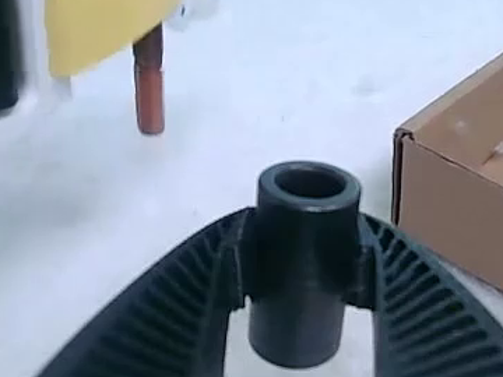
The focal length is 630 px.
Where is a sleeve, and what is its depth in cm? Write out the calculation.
Pixel: (299, 299)
Opposite edges: (294, 160), (315, 366)
Size in the image = √((315 − 294)² + (366 − 160)²) = 207 px
Actual size ≈ 4.3 cm
Depth = focal length × actual size / size in the image = 630 × 4.3 / 207 = 13.1 cm
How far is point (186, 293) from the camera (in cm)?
10.2
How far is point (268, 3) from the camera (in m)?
0.43
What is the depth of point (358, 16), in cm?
39.6
